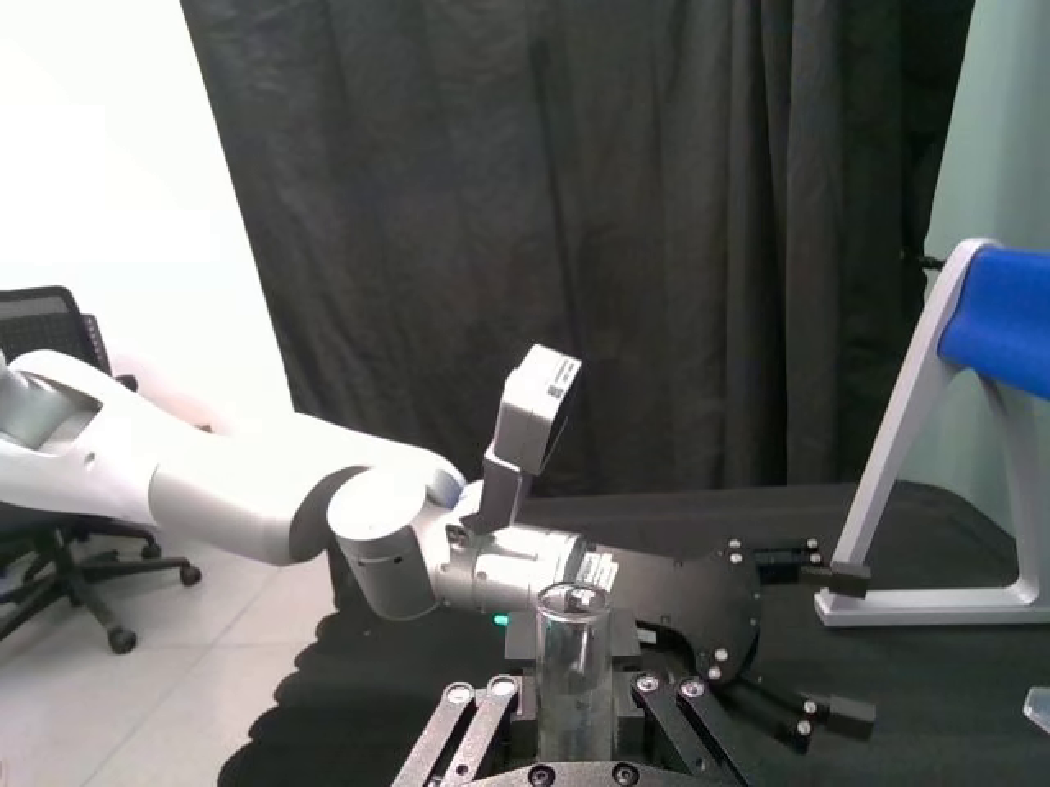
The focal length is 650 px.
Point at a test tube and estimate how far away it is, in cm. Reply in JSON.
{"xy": [575, 668], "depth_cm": 14.4}
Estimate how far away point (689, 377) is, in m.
1.086
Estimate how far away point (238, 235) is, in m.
2.015
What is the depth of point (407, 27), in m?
1.128
